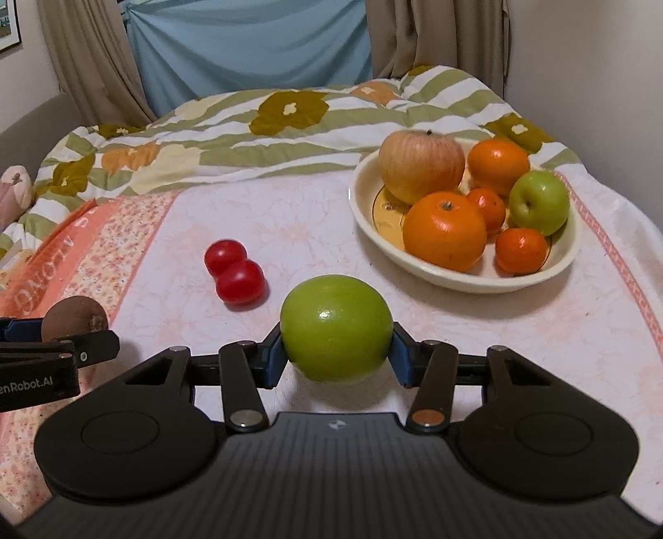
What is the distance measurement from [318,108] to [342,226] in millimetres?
677

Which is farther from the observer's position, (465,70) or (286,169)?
(465,70)

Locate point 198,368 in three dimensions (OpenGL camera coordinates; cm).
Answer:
(-4.3, -3.5, -8.7)

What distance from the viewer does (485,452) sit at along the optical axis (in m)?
0.043

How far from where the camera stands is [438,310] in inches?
7.57

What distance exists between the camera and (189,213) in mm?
299

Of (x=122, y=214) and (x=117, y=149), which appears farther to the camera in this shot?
(x=117, y=149)

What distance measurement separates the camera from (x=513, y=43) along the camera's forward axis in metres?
0.918

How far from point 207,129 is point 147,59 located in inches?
30.74

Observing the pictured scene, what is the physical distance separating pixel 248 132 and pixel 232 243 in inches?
29.20

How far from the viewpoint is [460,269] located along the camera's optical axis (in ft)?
0.612

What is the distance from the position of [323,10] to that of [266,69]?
0.388 m

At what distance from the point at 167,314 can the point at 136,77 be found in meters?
1.485

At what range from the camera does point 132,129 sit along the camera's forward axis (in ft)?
3.829

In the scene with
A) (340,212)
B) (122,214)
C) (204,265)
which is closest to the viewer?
(204,265)

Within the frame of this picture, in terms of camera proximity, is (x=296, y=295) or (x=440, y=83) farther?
(x=440, y=83)

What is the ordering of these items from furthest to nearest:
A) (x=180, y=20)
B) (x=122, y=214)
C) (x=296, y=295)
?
1. (x=180, y=20)
2. (x=122, y=214)
3. (x=296, y=295)

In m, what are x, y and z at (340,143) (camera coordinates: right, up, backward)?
(0.013, 0.281, -0.735)

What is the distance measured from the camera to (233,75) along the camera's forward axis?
1228 millimetres

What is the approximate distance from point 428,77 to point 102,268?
111.0 centimetres

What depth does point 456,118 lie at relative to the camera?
0.724 meters

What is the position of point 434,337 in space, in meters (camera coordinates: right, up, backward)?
(0.061, -0.049, -0.179)

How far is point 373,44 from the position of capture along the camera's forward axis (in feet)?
3.452
